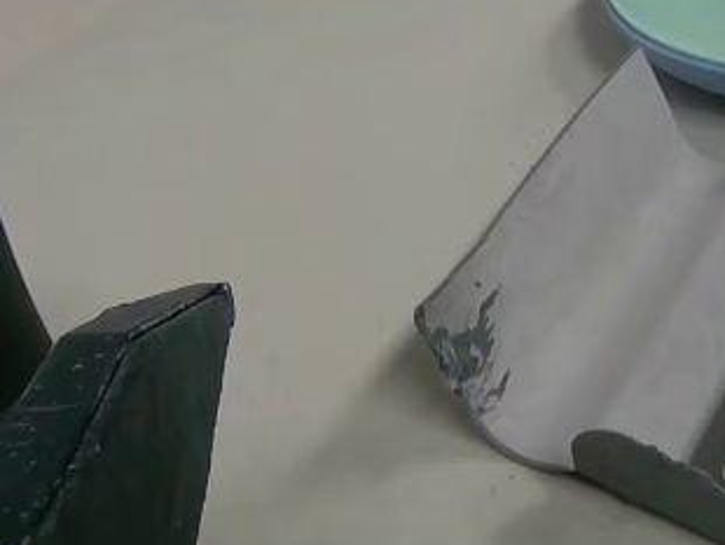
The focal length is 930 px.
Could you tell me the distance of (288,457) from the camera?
25.6cm

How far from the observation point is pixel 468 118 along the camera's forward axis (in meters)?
0.366

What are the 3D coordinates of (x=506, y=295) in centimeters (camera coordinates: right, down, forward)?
(4.0, 0.6, 25.7)

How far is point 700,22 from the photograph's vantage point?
37.4 centimetres

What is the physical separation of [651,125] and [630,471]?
0.140 m

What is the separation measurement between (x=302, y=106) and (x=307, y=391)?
0.547 ft

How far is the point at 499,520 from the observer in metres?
0.228

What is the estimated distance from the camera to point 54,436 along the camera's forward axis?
0.070 meters

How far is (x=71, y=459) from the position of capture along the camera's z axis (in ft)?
0.223

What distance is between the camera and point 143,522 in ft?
0.253

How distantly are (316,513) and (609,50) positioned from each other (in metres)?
0.245

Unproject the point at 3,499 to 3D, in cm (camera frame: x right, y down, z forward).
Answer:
(-2.4, 1.5, 6.5)

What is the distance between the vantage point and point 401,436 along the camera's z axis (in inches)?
9.97

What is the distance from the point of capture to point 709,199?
291mm

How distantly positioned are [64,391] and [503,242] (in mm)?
192

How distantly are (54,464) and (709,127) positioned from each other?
303mm

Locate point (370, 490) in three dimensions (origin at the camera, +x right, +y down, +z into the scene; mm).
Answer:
(3, 56, 242)
